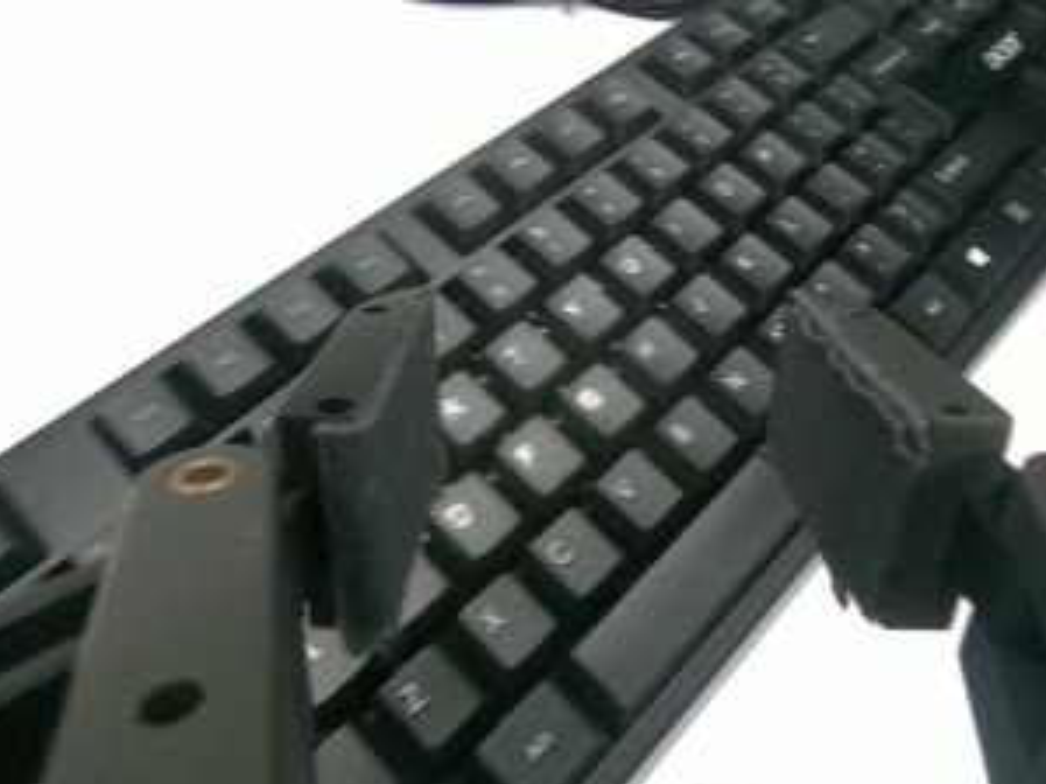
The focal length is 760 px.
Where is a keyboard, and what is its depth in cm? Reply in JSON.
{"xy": [788, 152], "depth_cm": 20.4}
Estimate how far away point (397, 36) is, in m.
0.24
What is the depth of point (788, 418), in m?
0.11
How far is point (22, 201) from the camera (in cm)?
19.6
